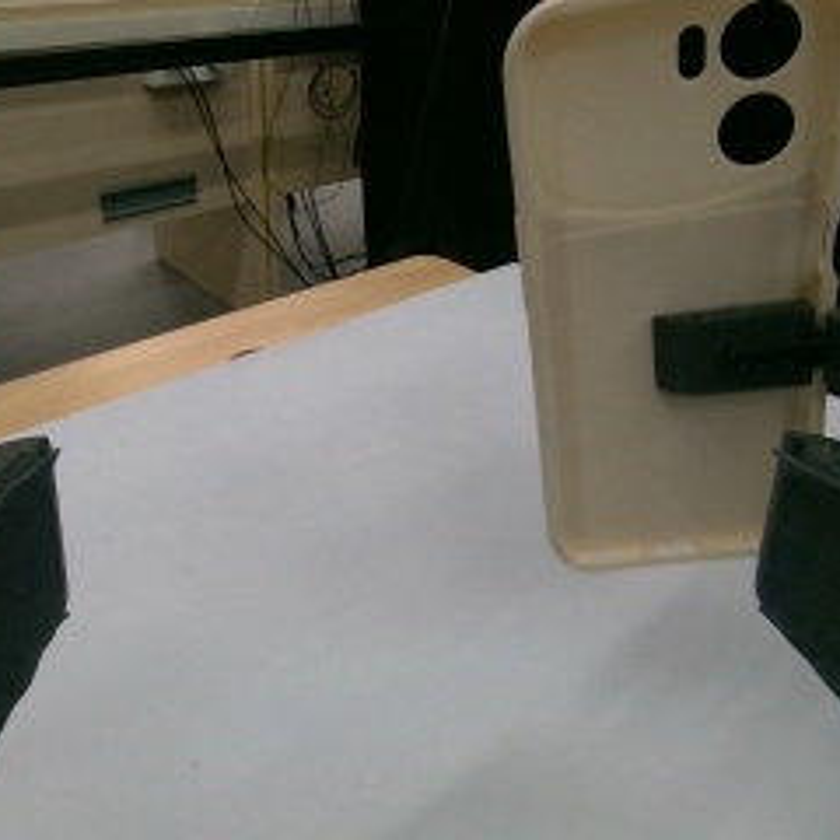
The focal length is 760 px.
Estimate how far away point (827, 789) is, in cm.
26.8
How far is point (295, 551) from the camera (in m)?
0.366
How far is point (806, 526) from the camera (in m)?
0.081
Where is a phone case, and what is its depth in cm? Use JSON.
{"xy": [680, 99], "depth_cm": 18.9}
